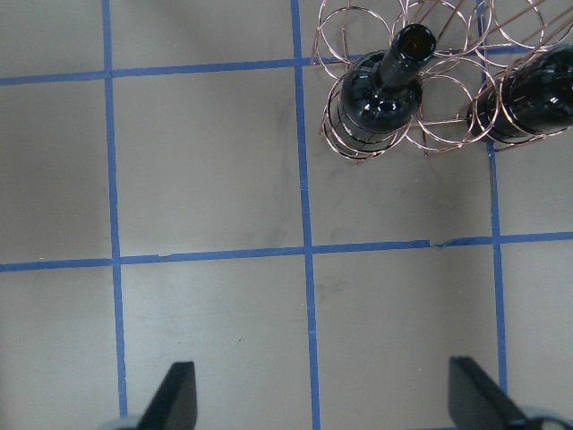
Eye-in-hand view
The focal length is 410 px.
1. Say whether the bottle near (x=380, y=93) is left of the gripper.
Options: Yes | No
No
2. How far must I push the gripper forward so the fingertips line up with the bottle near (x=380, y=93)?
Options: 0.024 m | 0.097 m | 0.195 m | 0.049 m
0.195 m
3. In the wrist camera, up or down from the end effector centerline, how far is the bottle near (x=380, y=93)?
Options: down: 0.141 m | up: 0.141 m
up: 0.141 m
